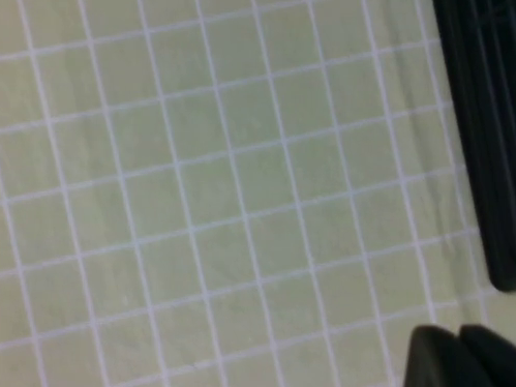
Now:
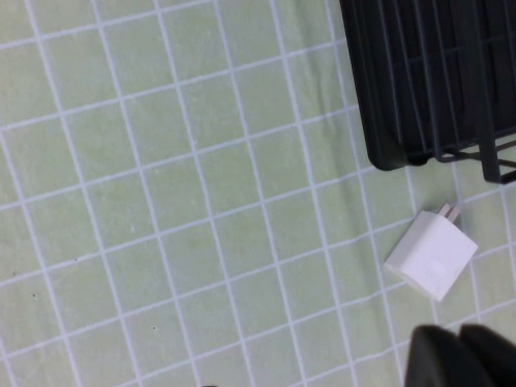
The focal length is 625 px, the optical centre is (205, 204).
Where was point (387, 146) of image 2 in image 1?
[508, 268]
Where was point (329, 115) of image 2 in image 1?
[448, 236]
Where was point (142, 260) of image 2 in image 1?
[257, 371]
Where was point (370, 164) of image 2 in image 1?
[491, 284]
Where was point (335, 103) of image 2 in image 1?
[454, 225]
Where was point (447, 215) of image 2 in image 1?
out of view
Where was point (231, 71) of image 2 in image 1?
[350, 194]
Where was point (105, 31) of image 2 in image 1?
[234, 155]
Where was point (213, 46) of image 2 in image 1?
[333, 169]
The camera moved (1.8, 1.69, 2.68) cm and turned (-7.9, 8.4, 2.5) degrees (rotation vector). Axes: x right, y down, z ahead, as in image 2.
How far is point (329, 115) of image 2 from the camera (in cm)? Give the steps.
Match in image 1: (448, 236)
Lens distortion: small
Corrected for the turn = (448, 236) rotated by (7.9, -8.4, -2.5) degrees = (347, 142)
Shift in y = 142 - 115 = 27 px
Pixels from centre = 142 - 204 = -62 px
Depth = (focal length * move down - pixels from centre * move ahead) / shift = (625 * 1.69 - (-62) * 2.68) / 27 = (1056.25 - (-166.16)) / 27 = 1222.41 / 27 = 45.3 cm
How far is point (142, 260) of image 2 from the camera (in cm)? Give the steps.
Match in image 1: (257, 371)
Lens distortion: small
Corrected for the turn = (257, 371) rotated by (7.9, -8.4, -2.5) degrees = (170, 281)
Shift in x = 170 - 142 = 28 px
Pixels from centre = 170 - 205 = -35 px
Depth = (focal length * move right - pixels from centre * move ahead) / shift = (625 * 1.8 - (-35) * 2.68) / 28 = (1125 - (-93.8)) / 28 = 1218.8 / 28 = 43.5 cm
